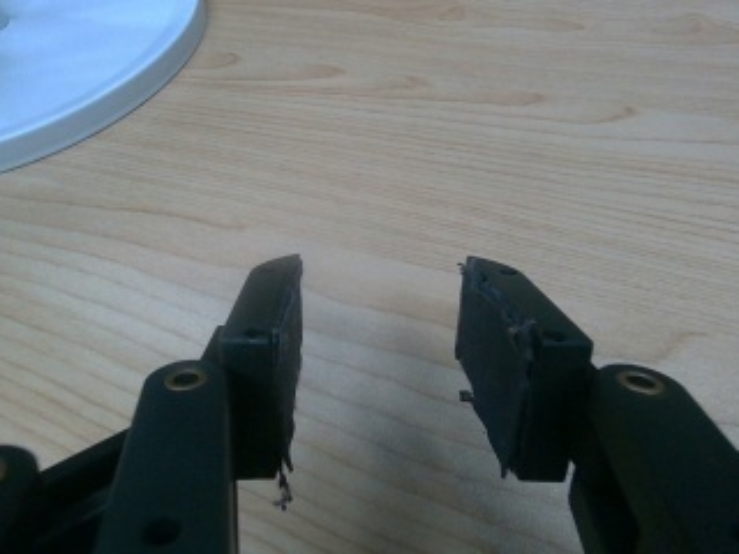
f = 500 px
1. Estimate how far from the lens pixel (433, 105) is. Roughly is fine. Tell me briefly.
Maybe 205 mm.
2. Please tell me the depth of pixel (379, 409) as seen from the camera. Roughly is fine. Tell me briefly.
Estimated at 131 mm.
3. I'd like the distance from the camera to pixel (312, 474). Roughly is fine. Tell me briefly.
Roughly 122 mm.
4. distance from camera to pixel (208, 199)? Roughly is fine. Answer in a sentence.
That's 176 mm.
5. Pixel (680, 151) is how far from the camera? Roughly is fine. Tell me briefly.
Maybe 186 mm.
